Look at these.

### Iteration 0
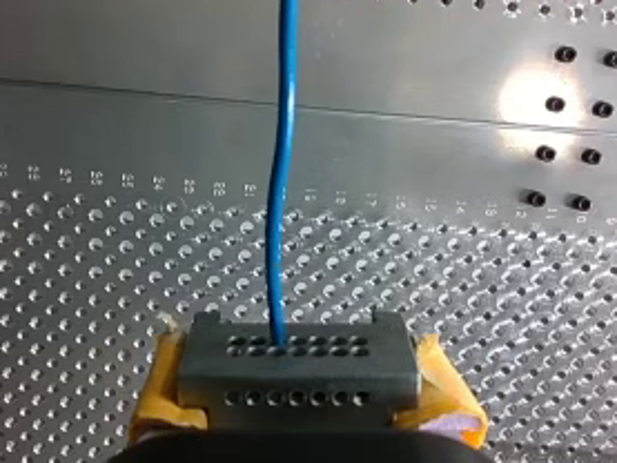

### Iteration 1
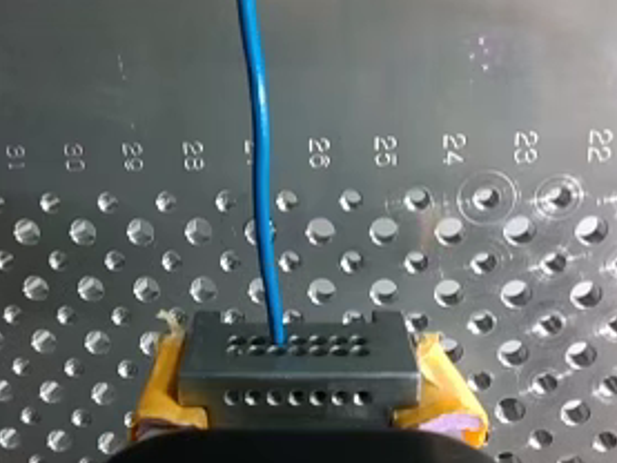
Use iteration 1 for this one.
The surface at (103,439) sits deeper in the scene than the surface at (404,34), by 46 millimeters.
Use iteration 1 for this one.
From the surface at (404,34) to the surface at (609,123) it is 63 millimeters.

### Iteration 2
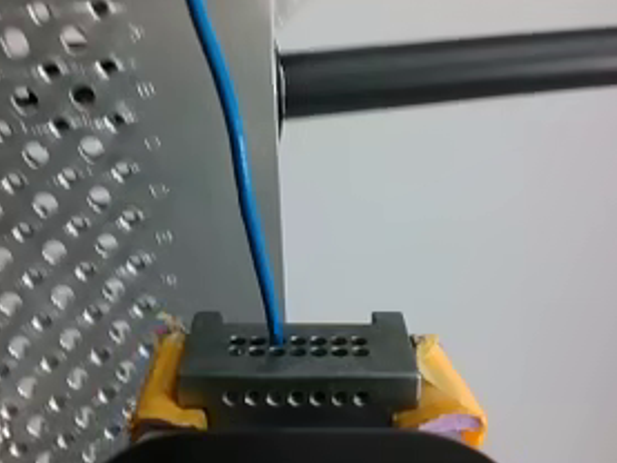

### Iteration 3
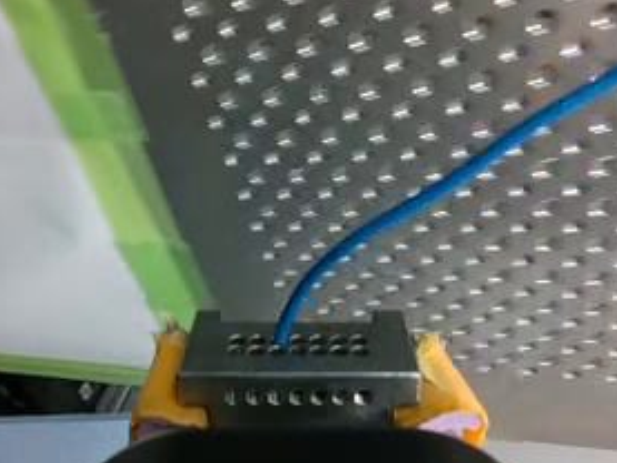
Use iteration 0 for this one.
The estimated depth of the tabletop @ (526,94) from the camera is 431 millimeters.
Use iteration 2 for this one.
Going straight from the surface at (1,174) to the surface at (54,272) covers 43 millimeters.
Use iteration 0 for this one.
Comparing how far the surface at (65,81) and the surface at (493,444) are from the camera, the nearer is the surface at (65,81).
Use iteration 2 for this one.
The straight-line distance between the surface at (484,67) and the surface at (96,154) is 178 millimeters.
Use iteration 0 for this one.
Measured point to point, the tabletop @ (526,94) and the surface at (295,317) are 209 millimeters apart.
